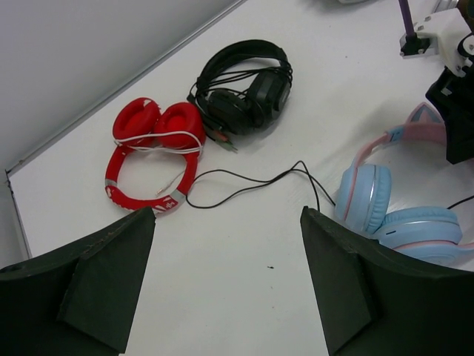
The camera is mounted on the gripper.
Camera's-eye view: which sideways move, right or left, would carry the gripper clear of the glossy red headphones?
Right.

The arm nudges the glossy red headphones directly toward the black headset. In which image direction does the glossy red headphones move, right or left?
Right.

